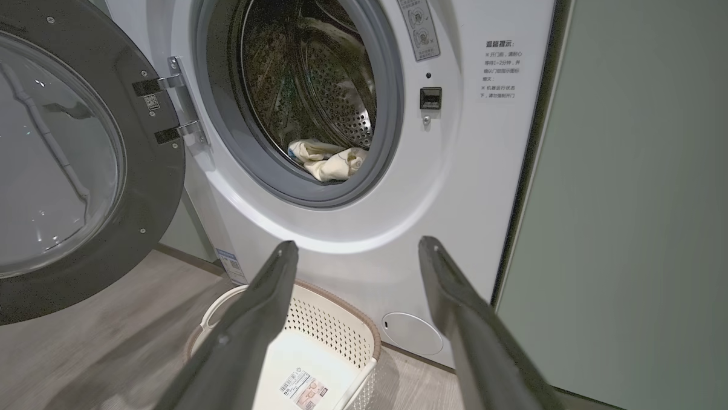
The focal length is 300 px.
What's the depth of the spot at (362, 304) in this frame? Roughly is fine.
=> 533 mm
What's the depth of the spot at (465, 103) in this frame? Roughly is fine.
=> 281 mm
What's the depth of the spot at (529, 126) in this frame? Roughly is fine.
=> 270 mm
